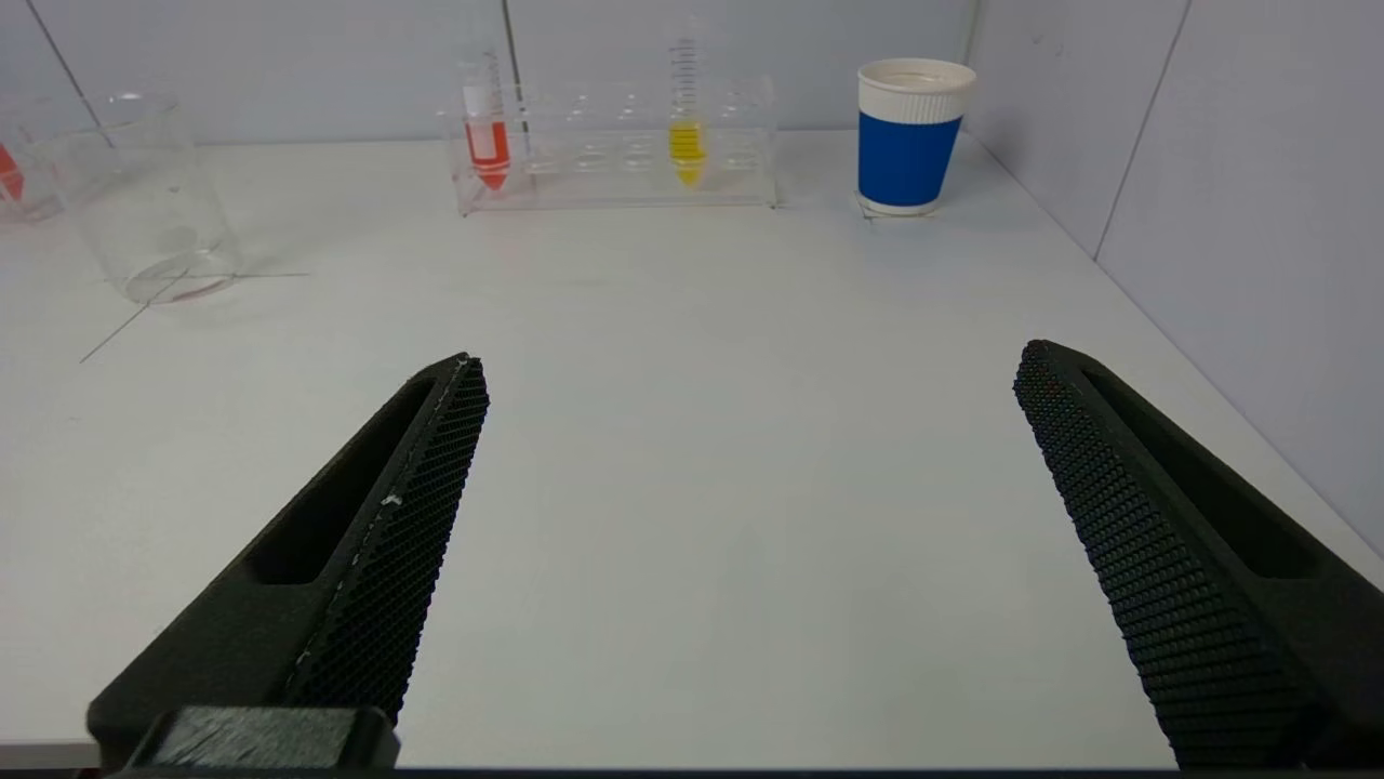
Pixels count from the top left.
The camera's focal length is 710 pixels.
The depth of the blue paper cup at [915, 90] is 17.4 inches.
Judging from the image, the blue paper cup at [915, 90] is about 4.2 inches long.
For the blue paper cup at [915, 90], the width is 2.5 inches.
